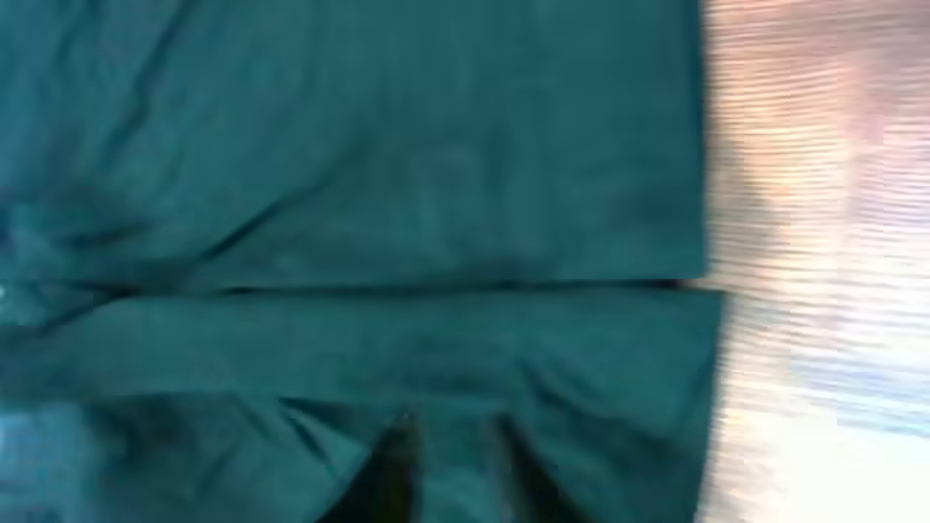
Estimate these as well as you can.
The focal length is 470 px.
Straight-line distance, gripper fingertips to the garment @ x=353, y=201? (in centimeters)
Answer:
15.4 centimeters
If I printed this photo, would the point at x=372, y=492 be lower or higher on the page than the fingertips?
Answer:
lower
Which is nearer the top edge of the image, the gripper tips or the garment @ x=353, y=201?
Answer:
the garment @ x=353, y=201
